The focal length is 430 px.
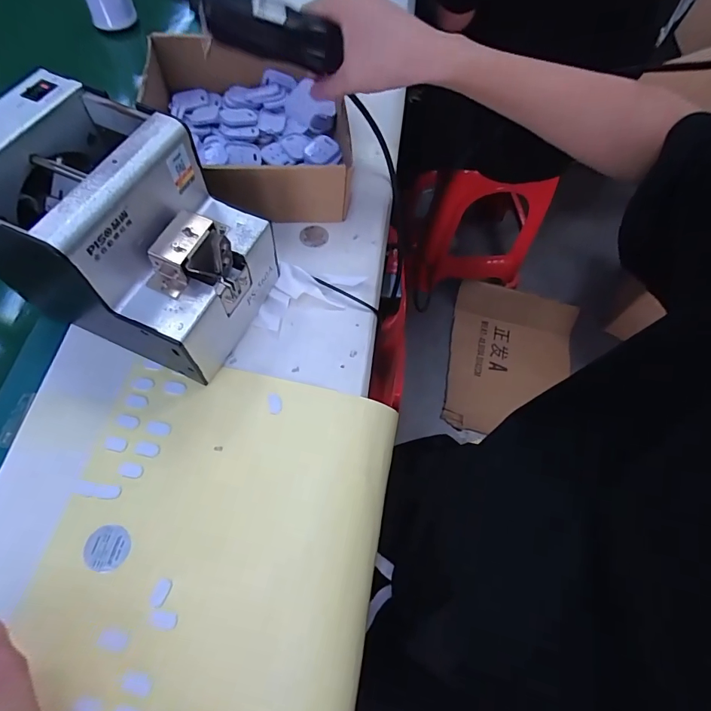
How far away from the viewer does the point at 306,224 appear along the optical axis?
0.443 metres

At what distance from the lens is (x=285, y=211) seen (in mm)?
426

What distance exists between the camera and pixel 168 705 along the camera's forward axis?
26.3 cm

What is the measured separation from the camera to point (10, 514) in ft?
1.007

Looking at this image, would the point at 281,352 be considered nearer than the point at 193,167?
No

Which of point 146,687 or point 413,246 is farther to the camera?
point 413,246

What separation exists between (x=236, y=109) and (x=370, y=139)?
6.27 inches

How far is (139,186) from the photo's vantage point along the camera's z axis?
10.73 inches

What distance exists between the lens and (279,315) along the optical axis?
0.393 metres

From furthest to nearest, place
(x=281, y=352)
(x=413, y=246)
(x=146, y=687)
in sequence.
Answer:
(x=413, y=246) → (x=281, y=352) → (x=146, y=687)

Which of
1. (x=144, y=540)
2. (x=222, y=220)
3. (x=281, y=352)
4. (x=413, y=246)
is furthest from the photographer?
(x=413, y=246)

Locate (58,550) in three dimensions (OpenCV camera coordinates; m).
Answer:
(-0.204, 0.134, 0.292)

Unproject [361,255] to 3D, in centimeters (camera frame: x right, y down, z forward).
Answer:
(0.6, -10.1, 43.2)

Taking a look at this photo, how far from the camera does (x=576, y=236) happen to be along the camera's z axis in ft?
4.390

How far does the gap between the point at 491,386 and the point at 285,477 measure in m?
0.983

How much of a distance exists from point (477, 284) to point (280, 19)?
105.0 centimetres

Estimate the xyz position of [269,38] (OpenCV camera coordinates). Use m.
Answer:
(-0.070, -0.258, 0.345)

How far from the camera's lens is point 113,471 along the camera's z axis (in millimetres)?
320

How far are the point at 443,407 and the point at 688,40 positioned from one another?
124.6 centimetres

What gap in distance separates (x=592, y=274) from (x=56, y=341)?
151.5cm

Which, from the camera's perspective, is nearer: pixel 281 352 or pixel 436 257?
pixel 281 352

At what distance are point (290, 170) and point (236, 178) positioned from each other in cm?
4.9

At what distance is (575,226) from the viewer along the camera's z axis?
1.316 m
